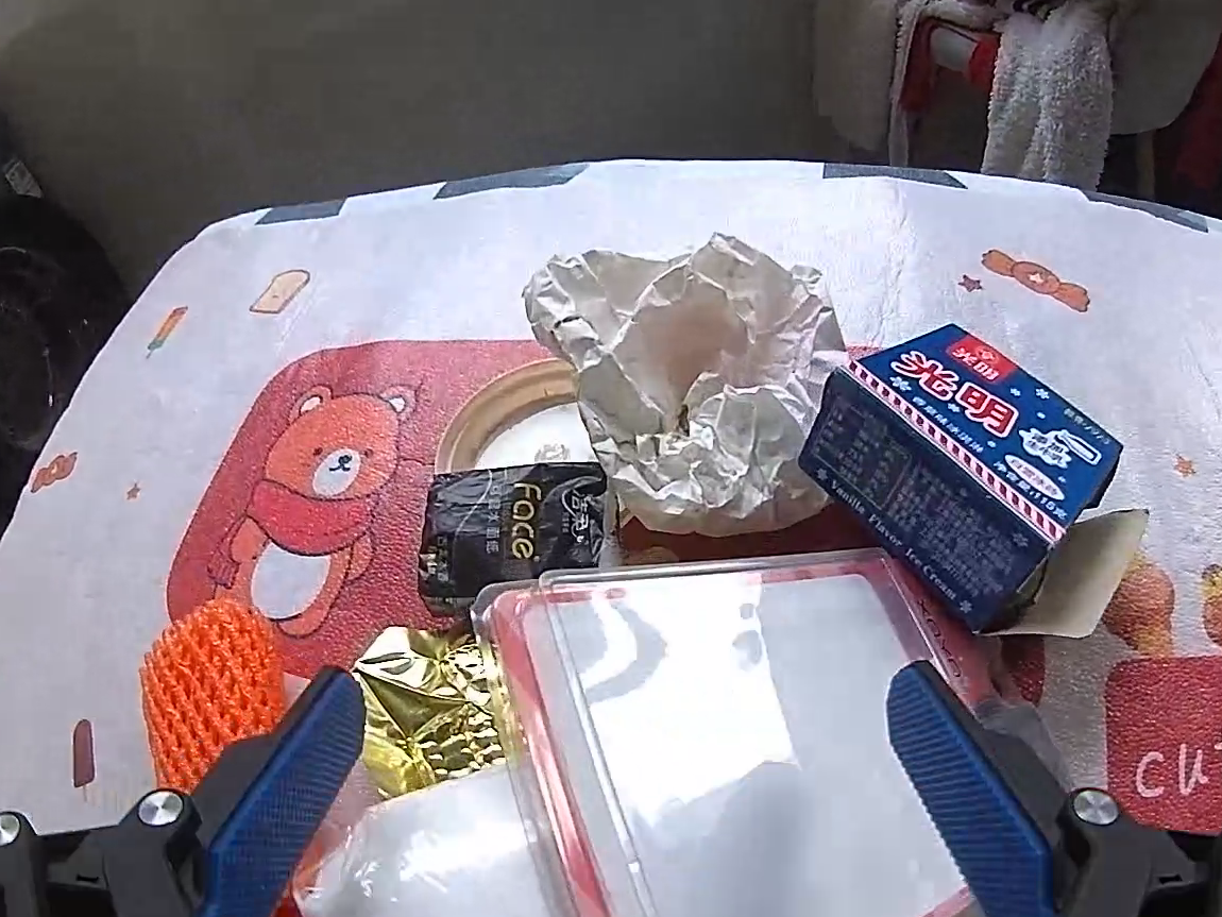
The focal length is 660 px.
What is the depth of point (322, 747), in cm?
9.2
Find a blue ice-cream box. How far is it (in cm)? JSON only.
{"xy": [973, 469], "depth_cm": 15.8}
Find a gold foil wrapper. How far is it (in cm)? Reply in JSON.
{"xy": [429, 728], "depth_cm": 18.0}
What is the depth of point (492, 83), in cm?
89.4
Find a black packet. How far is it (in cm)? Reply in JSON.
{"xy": [501, 522], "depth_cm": 20.6}
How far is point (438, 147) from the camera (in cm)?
95.9
